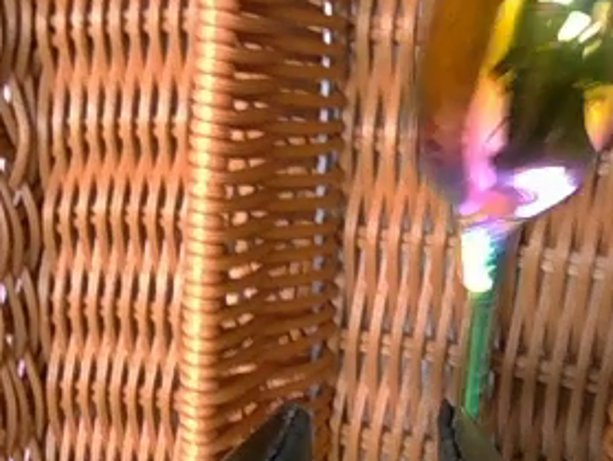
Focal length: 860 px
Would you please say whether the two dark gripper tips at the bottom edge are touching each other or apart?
The two dark gripper tips are apart, with a gap between them.
Of the two, the spot at column 572, row 354 and the spot at column 23, row 216, which is closest to the camera?
The spot at column 572, row 354
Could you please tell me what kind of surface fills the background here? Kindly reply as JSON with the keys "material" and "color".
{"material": "woven wicker", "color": "brown"}
Report the point-to-point distance between the spot at column 363, row 240 and the spot at column 572, row 354. (in centimeters)
5.8 cm
How far off is the gold iridescent spoon near column 519, row 55 from whoever took this picture? (in centimeters)
15.9 cm
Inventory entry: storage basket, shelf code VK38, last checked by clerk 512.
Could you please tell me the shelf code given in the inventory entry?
The shelf code given in the entry is VK38.
how far the gold iridescent spoon near column 519, row 55 from the spot at column 163, row 27
(in centimeters)
10.7 cm
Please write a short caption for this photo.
Shiny iridescent utensil on woven wicker
